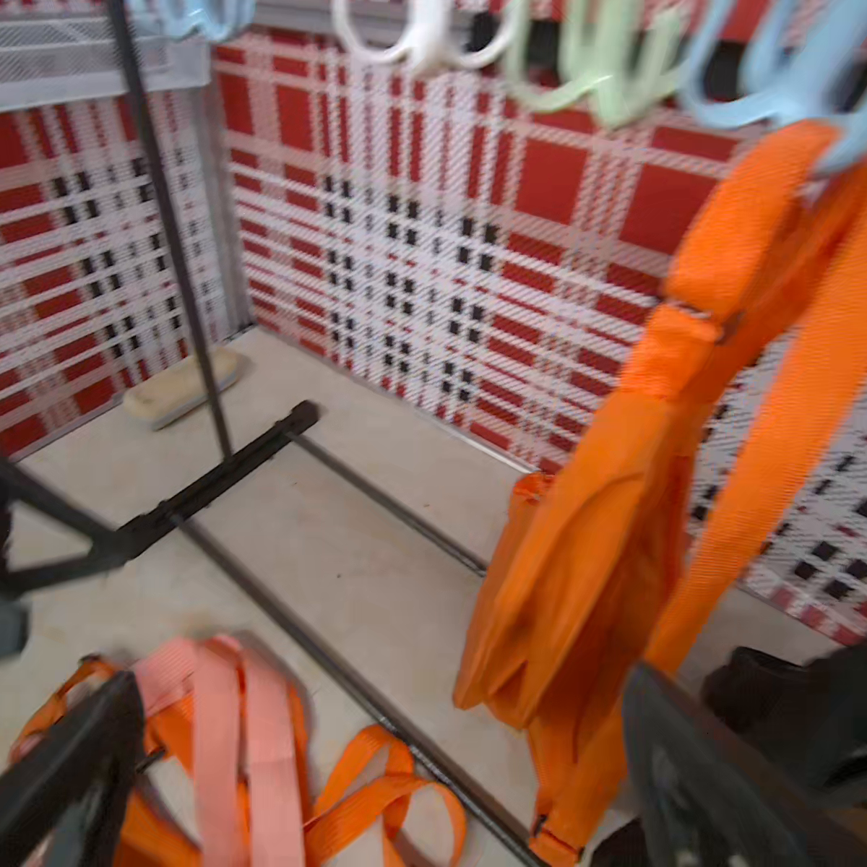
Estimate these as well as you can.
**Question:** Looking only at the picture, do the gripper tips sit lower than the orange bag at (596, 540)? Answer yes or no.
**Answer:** Yes.

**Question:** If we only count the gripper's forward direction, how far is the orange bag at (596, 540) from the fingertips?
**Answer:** 0.127 metres ahead.

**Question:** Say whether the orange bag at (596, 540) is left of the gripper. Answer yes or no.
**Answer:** no

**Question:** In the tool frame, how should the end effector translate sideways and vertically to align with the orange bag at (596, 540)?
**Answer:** Move 0.108 metres right and 0.064 metres down.

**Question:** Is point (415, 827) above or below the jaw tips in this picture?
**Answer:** In the picture, point (415, 827) is below the jaw tips.

